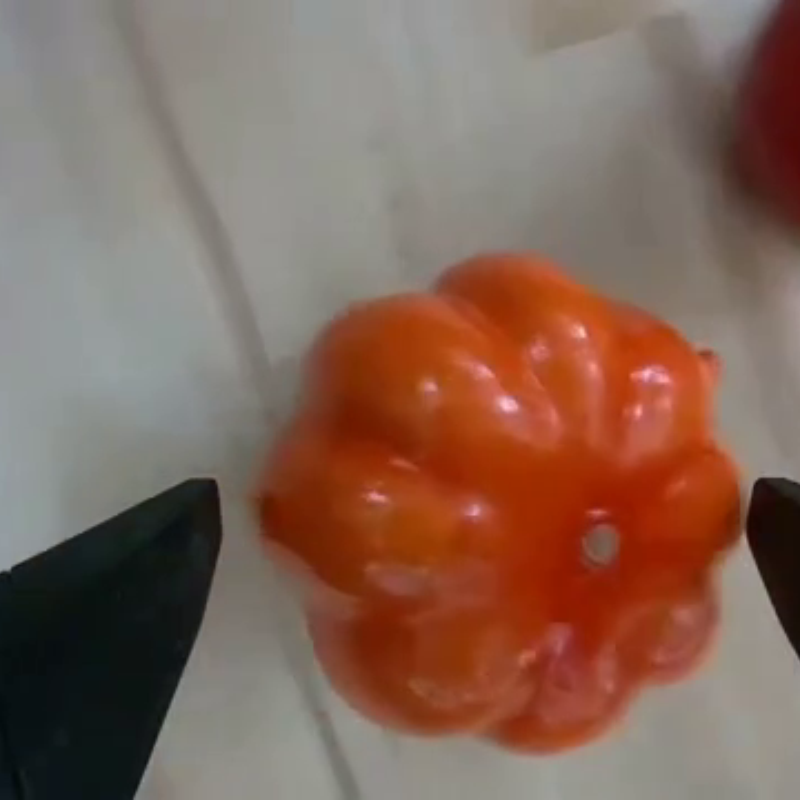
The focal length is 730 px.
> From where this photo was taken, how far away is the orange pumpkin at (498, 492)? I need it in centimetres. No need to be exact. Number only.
10
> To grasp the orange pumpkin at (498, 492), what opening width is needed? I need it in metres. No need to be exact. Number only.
0.07
